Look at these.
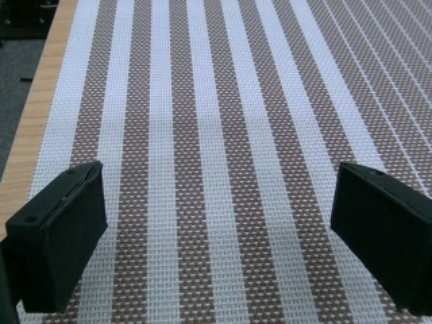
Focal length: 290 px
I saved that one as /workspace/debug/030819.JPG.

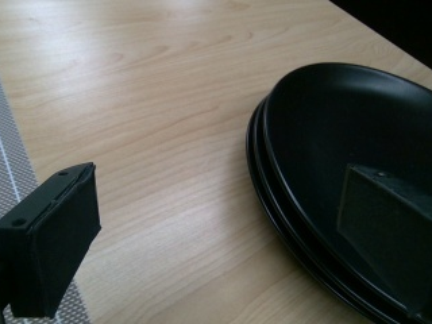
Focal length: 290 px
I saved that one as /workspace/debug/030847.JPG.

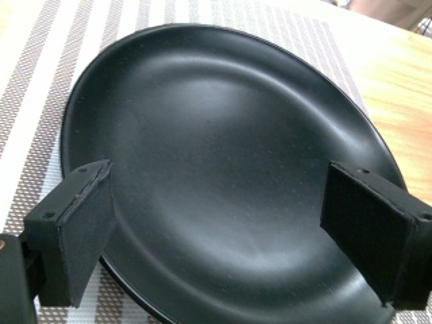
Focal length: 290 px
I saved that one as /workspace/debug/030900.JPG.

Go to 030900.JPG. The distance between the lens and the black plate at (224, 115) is 20.9 cm.
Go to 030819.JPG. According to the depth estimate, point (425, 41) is 18.1 cm from the camera.
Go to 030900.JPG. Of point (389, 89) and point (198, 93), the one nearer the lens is point (198, 93).
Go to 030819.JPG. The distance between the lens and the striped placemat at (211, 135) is 13.4 cm.
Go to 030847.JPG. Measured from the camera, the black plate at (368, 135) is 25.4 cm away.
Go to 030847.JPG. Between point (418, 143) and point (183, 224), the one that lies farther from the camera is point (418, 143).
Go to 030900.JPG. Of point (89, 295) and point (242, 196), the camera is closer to point (89, 295).
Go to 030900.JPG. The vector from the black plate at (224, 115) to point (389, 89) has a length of 21.4 cm.
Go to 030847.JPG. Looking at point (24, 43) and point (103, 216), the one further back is point (24, 43).
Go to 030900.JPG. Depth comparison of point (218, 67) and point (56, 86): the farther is point (218, 67).
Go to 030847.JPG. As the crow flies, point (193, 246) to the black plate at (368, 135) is 17.6 cm.
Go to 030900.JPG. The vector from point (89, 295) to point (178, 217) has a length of 5.6 cm.
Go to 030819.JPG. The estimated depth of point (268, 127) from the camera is 13.9 cm.
